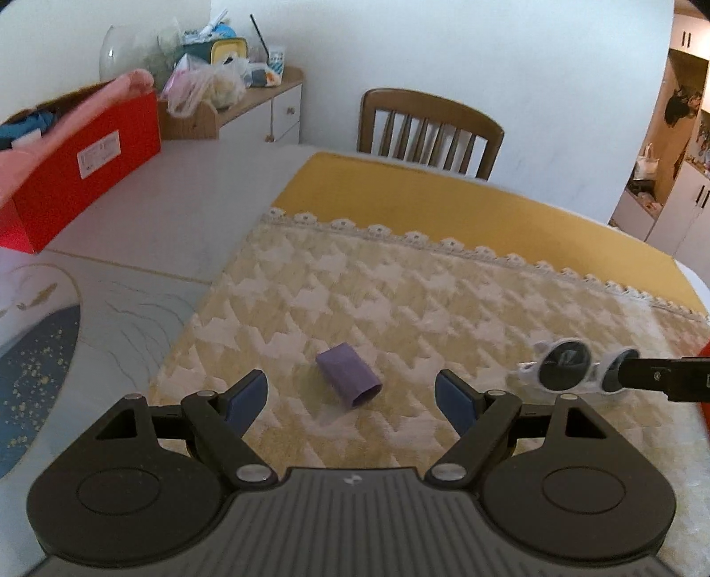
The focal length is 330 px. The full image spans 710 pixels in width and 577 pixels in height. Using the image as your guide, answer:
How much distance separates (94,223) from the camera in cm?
28.1

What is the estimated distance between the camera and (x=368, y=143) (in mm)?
1013

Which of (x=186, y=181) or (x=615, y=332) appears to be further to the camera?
(x=186, y=181)

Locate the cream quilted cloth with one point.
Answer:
[355, 302]

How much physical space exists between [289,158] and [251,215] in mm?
152

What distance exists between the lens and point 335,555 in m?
0.039

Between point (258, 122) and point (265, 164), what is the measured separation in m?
0.341

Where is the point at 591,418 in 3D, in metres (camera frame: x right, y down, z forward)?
(0.066, 0.034, 0.070)

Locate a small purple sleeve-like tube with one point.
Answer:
(349, 377)

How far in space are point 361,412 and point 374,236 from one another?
0.554 feet

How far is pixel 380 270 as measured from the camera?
0.863ft

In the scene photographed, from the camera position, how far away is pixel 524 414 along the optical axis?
0.274 ft

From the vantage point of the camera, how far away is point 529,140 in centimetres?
93.1

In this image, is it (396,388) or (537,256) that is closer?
(396,388)

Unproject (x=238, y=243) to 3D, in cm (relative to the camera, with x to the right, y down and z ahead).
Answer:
(-9.7, -4.6, 27.2)

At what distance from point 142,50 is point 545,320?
85.3 centimetres

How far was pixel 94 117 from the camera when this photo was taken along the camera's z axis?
23.8cm

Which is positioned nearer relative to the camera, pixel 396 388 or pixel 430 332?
pixel 396 388

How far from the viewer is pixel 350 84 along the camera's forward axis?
900 millimetres
